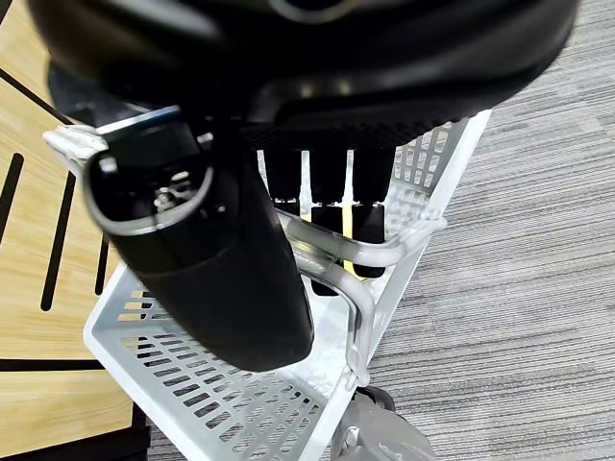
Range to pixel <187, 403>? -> 12.2 in.
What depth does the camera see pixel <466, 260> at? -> 23.9 in.
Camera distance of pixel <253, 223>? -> 2.9 in.
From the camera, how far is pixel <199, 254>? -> 2.7 in.
